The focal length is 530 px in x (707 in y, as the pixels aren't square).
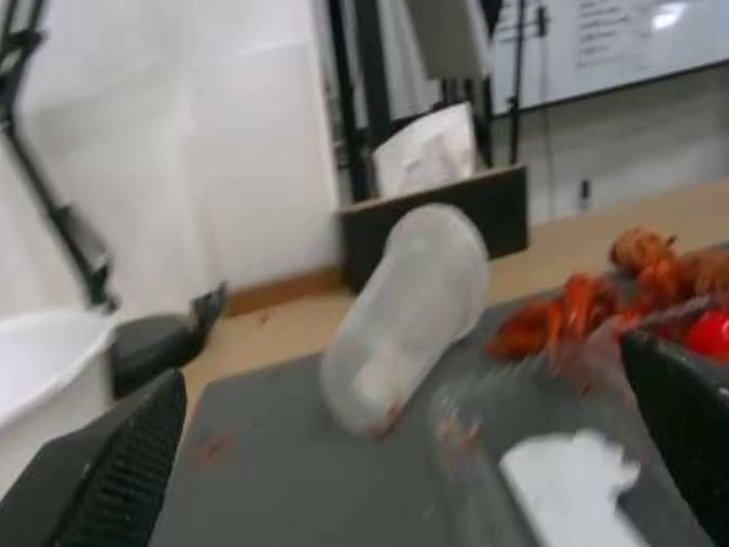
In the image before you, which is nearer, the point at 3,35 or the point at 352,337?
the point at 352,337

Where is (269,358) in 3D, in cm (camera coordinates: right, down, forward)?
(-9.3, 6.3, 51.1)

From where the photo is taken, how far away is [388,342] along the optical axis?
34.9cm

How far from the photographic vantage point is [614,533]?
0.220 metres

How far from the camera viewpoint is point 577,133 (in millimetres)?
2862

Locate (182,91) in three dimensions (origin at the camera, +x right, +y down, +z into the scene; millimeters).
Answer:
(-232, -173, 678)

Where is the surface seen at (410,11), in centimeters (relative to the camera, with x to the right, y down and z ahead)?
(13.3, -57.3, 158.4)

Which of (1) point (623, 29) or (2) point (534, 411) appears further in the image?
(1) point (623, 29)

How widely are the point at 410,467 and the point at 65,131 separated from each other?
590 millimetres

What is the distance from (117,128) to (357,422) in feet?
1.648

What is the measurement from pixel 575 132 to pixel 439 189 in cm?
251.3

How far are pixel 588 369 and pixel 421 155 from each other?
397 mm

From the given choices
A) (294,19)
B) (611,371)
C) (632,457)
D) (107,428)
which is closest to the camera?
(107,428)

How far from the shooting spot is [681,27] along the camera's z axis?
2668 millimetres

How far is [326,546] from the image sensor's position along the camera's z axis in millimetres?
259

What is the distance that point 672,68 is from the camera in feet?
8.863

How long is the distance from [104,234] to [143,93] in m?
0.149

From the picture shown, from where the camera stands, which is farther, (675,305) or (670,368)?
(675,305)

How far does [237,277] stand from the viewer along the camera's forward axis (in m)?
0.678

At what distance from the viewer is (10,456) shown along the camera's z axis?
0.226 m

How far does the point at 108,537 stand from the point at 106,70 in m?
0.682

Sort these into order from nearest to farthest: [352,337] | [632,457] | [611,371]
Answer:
[632,457]
[611,371]
[352,337]

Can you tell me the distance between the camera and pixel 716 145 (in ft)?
9.939
